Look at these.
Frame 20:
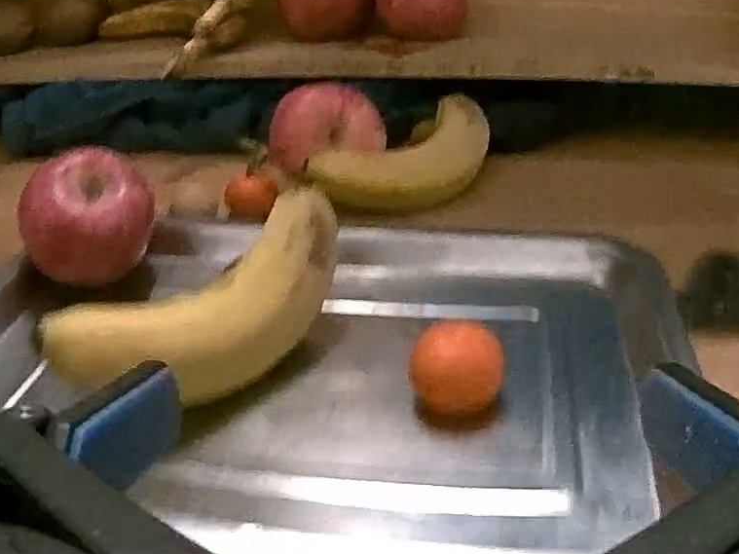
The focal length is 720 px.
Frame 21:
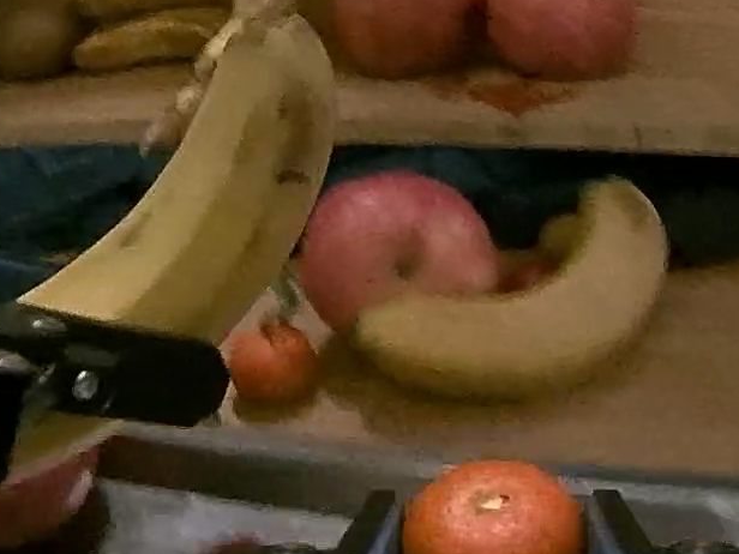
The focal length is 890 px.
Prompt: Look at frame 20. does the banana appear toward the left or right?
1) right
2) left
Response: 2

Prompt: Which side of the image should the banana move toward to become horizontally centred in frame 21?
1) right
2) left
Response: 2

